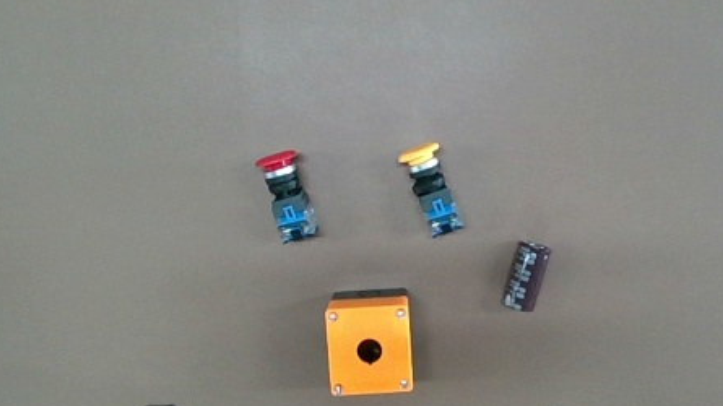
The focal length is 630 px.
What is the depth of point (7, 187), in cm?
58.7
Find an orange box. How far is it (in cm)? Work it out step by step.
Pixel: (367, 320)
Endpoints: (366, 291), (372, 393)
Apparent size = √((372 - 366)² + (393 - 291)²) = 102 px
True size ≈ 9.0 cm
Distance from the camera = focal length · true size / apparent size = 630 · 9.0 / 102 = 55.6 cm
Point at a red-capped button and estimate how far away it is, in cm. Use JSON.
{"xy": [278, 161], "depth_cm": 55.4}
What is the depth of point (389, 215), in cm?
59.6
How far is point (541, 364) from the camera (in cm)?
61.5
